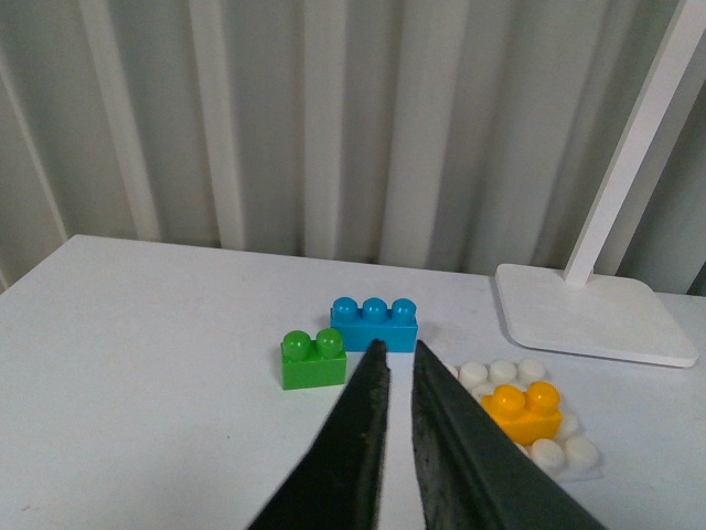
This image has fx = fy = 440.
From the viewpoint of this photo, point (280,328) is 53.4 cm away.
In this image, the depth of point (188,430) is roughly 40.9 cm.
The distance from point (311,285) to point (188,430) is 27.0 cm.
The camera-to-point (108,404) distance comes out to 42.7 cm.
